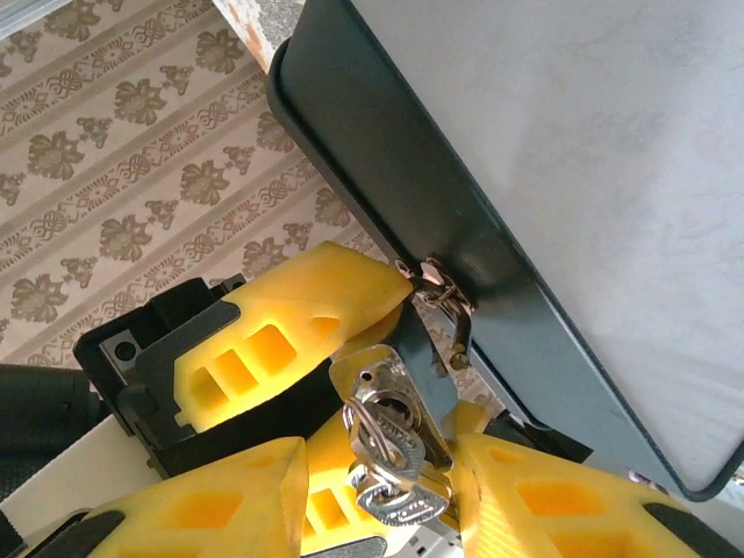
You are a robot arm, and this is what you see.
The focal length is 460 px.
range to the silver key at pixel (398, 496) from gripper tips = 1.1 cm
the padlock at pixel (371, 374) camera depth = 8.4 cm
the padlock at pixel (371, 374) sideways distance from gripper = left: 0.2 cm
